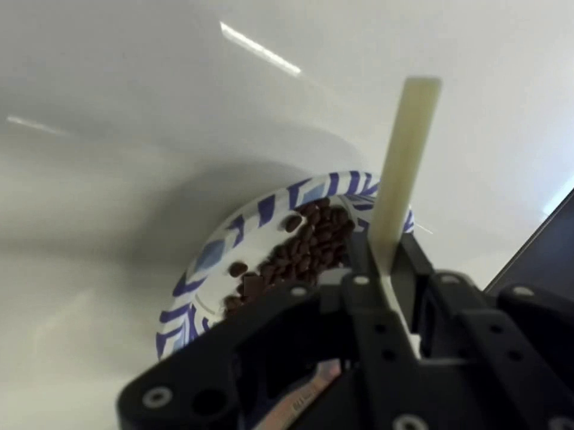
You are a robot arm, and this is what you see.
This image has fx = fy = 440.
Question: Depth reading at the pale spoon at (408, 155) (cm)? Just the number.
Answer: 13.8

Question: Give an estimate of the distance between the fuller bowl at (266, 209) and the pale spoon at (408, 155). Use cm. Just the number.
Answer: 7.0

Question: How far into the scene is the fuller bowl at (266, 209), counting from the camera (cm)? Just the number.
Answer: 18.7

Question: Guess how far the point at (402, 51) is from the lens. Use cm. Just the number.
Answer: 21.0

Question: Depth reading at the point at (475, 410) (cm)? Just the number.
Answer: 8.1

